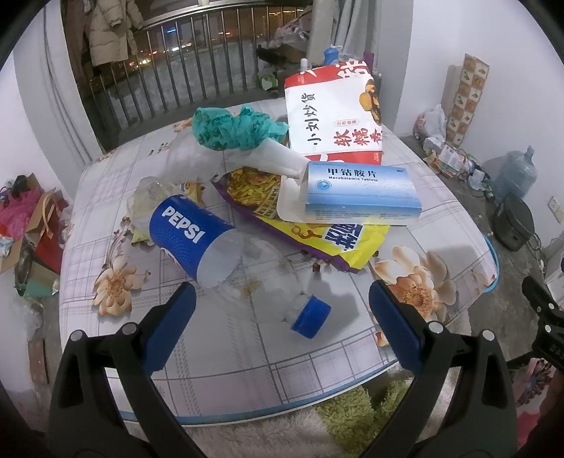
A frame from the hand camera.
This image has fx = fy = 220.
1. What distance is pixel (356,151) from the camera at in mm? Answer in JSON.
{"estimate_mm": 264}
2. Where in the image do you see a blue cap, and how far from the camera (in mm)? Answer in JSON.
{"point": [311, 316], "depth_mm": 143}
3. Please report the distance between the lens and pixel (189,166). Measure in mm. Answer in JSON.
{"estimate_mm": 336}
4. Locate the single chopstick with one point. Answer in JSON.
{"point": null}
